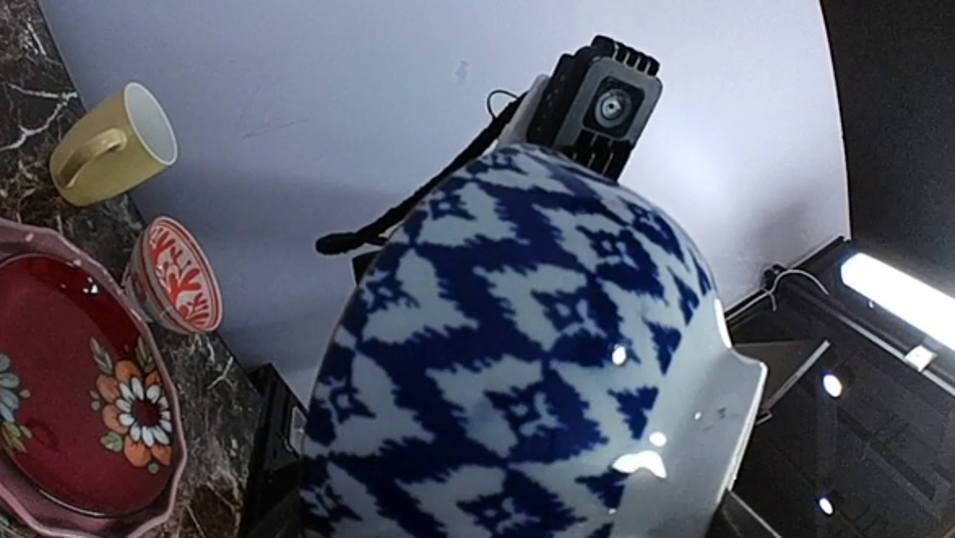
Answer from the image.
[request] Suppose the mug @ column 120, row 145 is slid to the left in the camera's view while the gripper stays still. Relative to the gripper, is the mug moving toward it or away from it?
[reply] Away from it
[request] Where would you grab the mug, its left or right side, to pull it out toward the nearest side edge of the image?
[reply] Left
